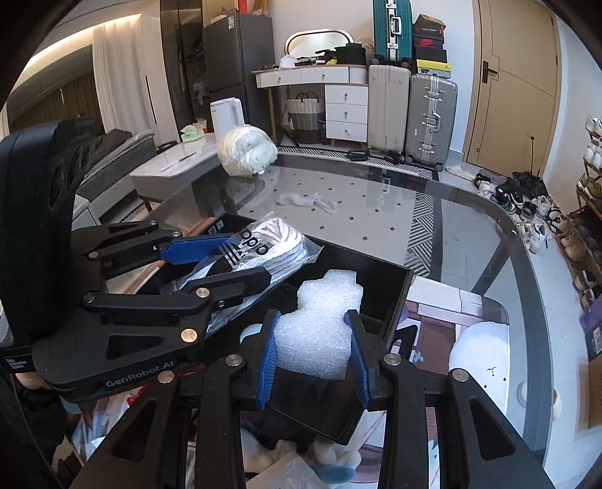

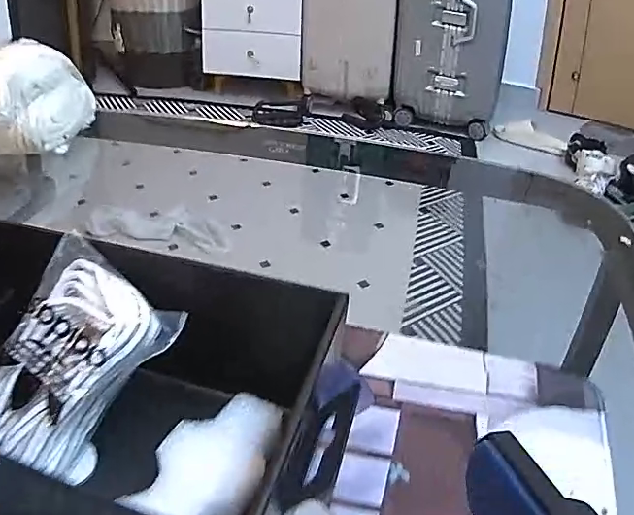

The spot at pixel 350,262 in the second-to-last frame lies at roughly 0.162m from the camera.
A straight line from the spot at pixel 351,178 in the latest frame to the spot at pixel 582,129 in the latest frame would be 1.917m long.
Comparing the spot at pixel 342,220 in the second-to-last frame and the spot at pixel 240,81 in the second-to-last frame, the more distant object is the spot at pixel 240,81 in the second-to-last frame.
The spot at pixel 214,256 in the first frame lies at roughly 0.154m from the camera.
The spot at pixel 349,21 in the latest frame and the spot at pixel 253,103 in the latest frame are 0.438m apart.
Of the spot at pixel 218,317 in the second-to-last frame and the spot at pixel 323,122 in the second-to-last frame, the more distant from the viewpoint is the spot at pixel 323,122 in the second-to-last frame.
